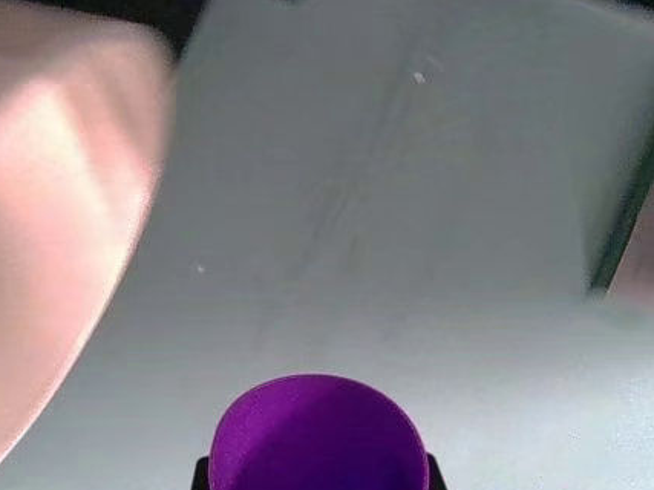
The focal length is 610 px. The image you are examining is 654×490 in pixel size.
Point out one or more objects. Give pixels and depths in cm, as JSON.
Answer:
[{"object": "cup", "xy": [319, 476], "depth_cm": 16.6}]

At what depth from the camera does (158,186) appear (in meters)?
0.719

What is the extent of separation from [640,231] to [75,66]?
0.758 metres

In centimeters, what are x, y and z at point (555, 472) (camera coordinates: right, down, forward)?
(27.4, 27.5, 74.6)

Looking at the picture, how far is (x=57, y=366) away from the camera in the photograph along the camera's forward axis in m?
0.198

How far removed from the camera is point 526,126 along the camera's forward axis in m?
0.766

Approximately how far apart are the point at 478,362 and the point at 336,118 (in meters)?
0.342

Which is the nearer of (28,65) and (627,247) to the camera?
(28,65)

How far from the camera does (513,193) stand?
29.90 inches

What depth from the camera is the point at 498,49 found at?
2.521ft

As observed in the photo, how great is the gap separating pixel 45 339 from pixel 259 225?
0.532 meters

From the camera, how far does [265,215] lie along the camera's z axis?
2.390 ft

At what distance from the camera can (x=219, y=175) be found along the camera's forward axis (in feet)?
2.384

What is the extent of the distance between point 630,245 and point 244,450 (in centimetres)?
69.8

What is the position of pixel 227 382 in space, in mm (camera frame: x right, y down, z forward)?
(-120, 165, 713)

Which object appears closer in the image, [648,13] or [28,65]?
[28,65]

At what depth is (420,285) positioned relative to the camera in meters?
0.741

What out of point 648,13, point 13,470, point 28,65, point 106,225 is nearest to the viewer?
point 28,65
